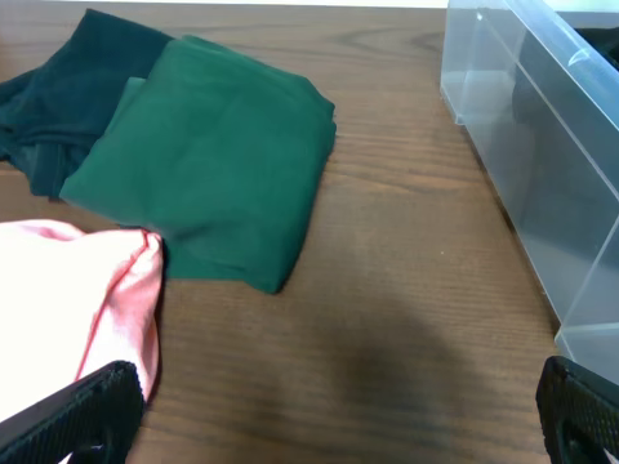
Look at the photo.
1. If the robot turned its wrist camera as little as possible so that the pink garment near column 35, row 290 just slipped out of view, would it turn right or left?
Right
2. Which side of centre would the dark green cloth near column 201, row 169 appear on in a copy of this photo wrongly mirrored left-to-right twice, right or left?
Left
